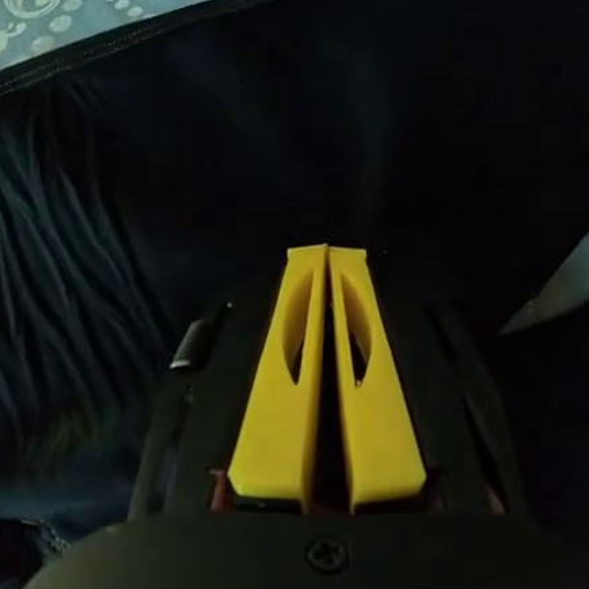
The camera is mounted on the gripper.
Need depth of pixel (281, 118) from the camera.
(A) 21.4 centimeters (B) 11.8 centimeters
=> (A) 21.4 centimeters
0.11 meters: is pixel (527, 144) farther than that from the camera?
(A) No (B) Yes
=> (B) Yes
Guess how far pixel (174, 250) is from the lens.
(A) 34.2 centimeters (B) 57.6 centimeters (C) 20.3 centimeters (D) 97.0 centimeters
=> (C) 20.3 centimeters
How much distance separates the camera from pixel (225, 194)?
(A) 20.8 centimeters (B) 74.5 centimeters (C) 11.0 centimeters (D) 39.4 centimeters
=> (A) 20.8 centimeters
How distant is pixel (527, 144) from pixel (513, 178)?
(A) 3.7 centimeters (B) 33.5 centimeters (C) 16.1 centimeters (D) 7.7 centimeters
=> (A) 3.7 centimeters
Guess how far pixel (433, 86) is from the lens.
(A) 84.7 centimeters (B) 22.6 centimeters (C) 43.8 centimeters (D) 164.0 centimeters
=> (B) 22.6 centimeters
